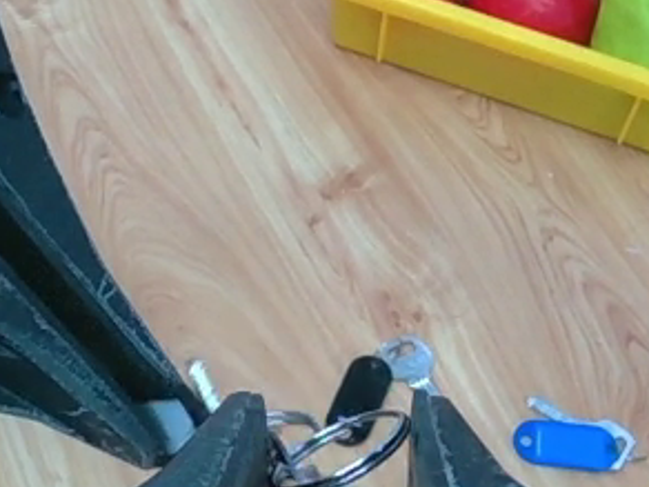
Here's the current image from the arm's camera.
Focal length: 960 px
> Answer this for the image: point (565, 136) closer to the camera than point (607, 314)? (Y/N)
N
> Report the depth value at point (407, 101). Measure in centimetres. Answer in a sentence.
I'd estimate 57.2 centimetres.
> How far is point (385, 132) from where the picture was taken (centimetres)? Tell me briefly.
55.5 centimetres or so.
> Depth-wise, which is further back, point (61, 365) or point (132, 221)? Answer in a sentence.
Point (132, 221) is the farther one.
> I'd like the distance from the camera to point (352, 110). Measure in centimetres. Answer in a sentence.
Point (352, 110) sits about 56.5 centimetres away.
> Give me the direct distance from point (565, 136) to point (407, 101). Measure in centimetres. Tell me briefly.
~9.5 centimetres
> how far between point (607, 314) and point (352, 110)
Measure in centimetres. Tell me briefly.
Around 18.9 centimetres.
